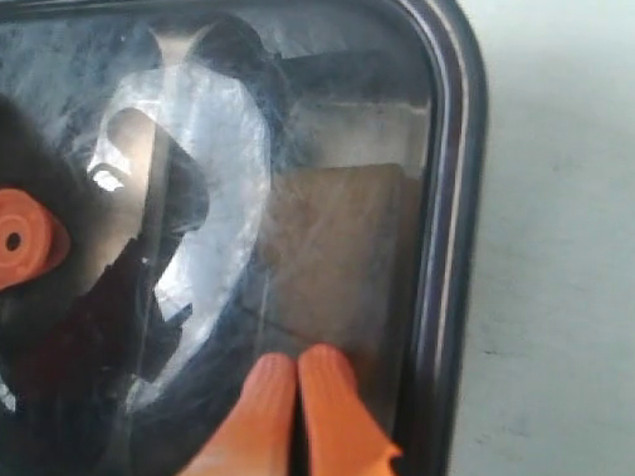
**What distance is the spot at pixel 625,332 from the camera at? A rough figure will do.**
16 centimeters

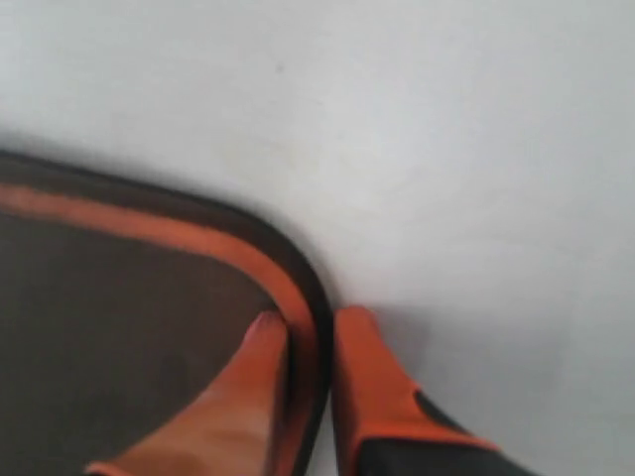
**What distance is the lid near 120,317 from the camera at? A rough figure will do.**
11 centimeters

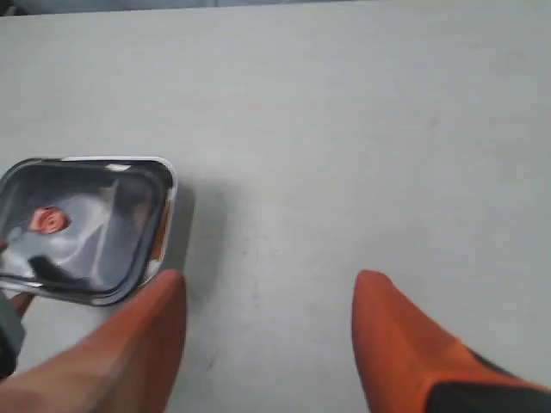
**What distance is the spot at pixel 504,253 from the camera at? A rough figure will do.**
39 centimeters

